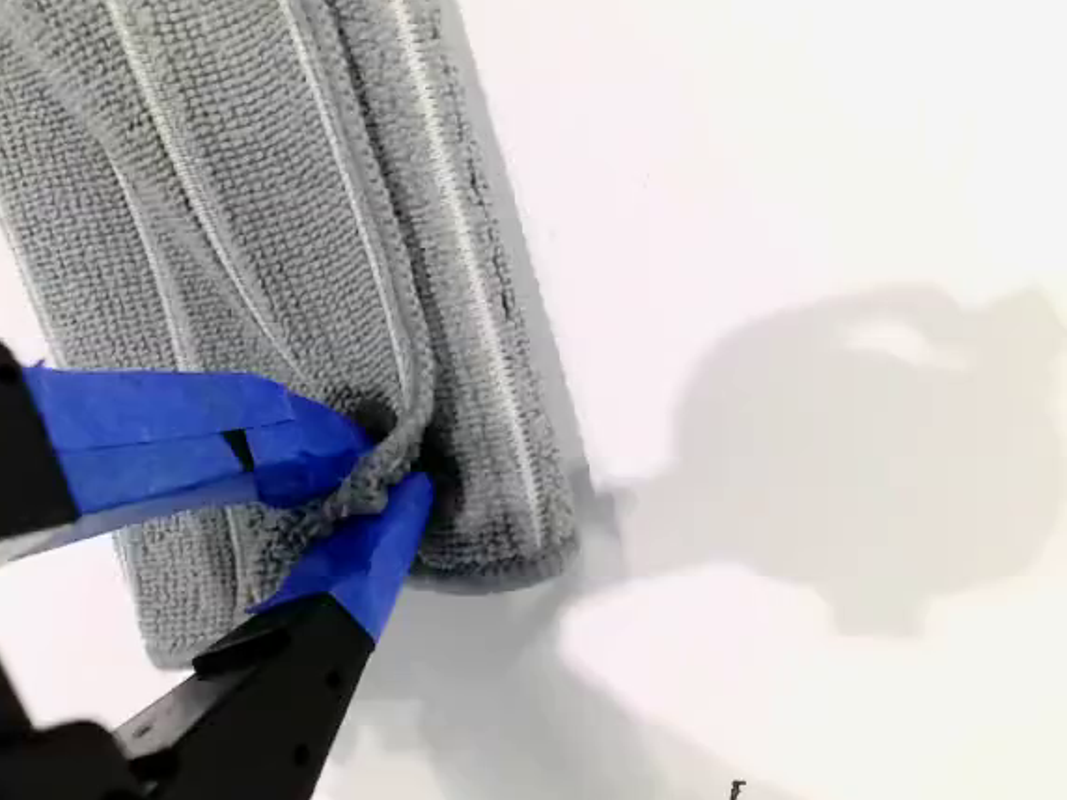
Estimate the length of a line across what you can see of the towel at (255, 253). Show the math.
Real size ~ 9.2 cm
Edge pixels: (38, 315), (504, 183)
Size in the image = sqrt((504 - 38)**2 + (315 - 183)**2) = 484 px
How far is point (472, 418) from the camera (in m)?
0.14
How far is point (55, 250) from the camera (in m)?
0.16
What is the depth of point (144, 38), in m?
0.14
